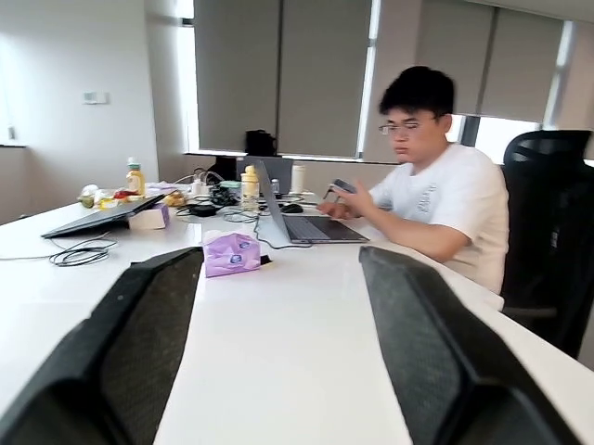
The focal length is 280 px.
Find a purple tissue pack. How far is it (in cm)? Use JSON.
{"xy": [234, 252], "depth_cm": 54.0}
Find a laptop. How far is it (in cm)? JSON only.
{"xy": [114, 215], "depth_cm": 71.1}
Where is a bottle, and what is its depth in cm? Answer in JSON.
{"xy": [135, 178], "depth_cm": 113.3}
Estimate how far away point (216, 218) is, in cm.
100.9
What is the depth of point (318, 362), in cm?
32.6
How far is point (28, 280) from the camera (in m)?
0.486
